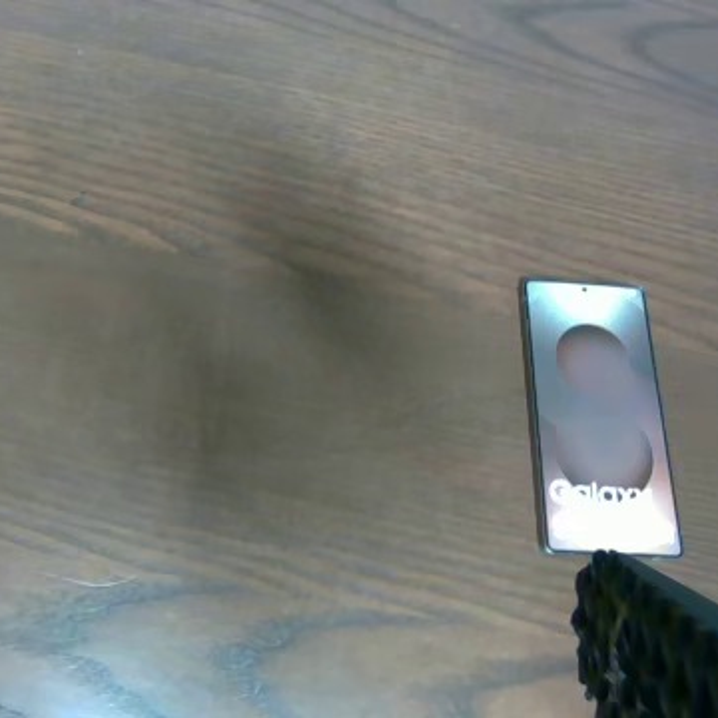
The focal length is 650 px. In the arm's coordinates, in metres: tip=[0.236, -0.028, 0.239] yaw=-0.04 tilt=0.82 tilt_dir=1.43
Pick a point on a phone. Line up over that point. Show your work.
Phone: pixel (595, 409)
Spot straight below the gripper: (218, 601)
Gap right in the image ≈ 0.217 m
Gap up in the image ≈ 0.107 m
Image right, in the arm's axes = (cos(yaw), sin(yaw)) = (cos(-0.04), sin(-0.04)) = (0.999, -0.040)
Image up, in the arm's axes = (-sin(yaw), cos(yaw)) = (0.040, 0.999)
Move = gap right × image right + gap up × image up = 0.217 × (0.999, -0.040) + 0.107 × (0.040, 0.999) = (0.221, 0.098) m
Target = tip + move = (0.236, -0.028) + (0.221, 0.098) = (0.457, 0.070) m
Length of the move = √(0.221² + 0.098²) = 0.242 m
Lined up before the move (within 0.02 m)? 0.242 ≥ 0.02, so no
